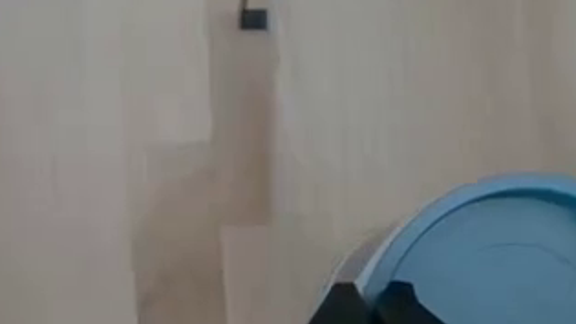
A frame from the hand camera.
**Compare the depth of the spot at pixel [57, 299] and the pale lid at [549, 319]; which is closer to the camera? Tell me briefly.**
The pale lid at [549, 319].

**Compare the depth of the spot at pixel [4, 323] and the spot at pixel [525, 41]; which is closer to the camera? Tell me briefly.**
The spot at pixel [525, 41].

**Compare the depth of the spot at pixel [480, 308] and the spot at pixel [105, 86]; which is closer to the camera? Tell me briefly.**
The spot at pixel [480, 308].

